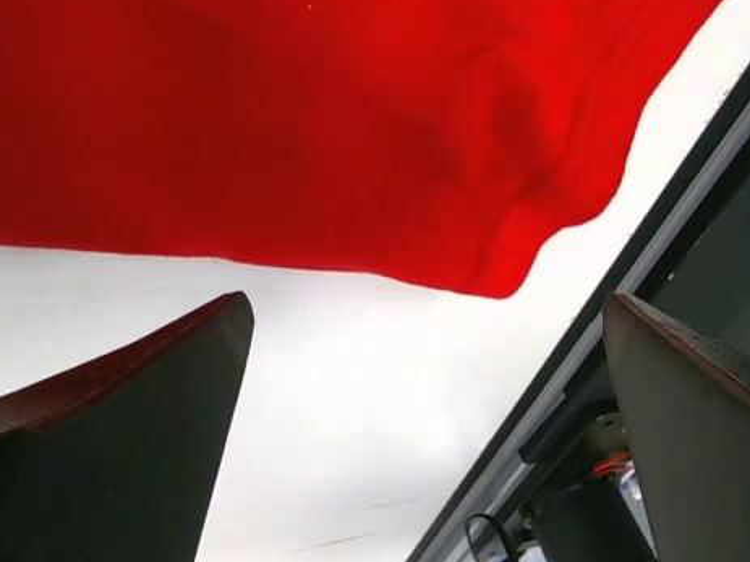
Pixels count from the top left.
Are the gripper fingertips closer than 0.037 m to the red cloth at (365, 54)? no
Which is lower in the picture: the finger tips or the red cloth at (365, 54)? the finger tips
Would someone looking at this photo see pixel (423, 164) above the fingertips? yes
